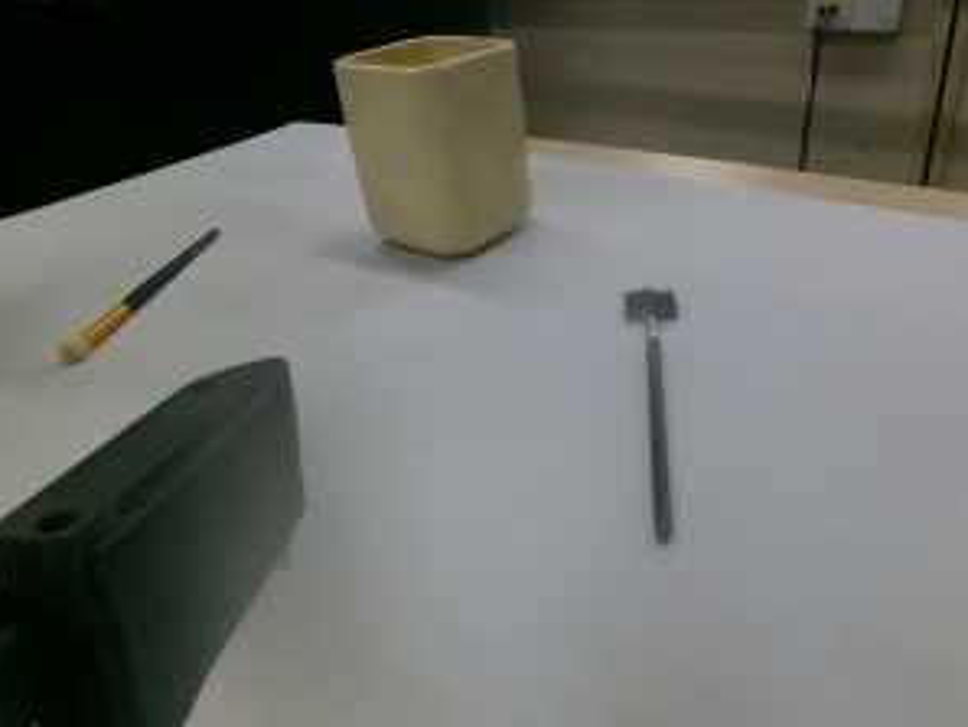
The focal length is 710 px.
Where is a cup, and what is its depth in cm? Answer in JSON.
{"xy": [431, 86], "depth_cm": 36.0}
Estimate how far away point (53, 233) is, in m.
0.507
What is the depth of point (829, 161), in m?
1.496
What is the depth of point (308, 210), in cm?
50.7
